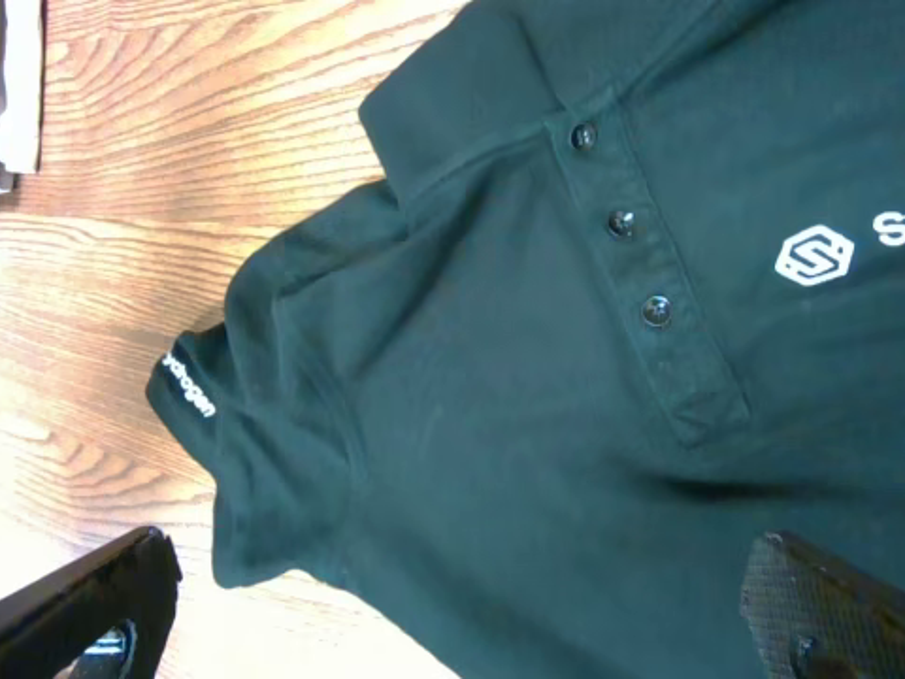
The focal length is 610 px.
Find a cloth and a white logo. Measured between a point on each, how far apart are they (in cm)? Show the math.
Cloth: at (668, 329), depth ≈ 22.5 cm
White logo: at (815, 253), depth ≈ 20.5 cm
Difference across the image ≈ 5.0 cm
Depth difference = 22.5 - 20.5 = 2.0 cm
Straight-line distance = √(difference across the image² + depth difference²) = √(5.0² + 2.0²) = 5.4 cm
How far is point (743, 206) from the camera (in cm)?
21.3
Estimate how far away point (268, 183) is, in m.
0.342
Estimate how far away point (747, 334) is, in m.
0.216
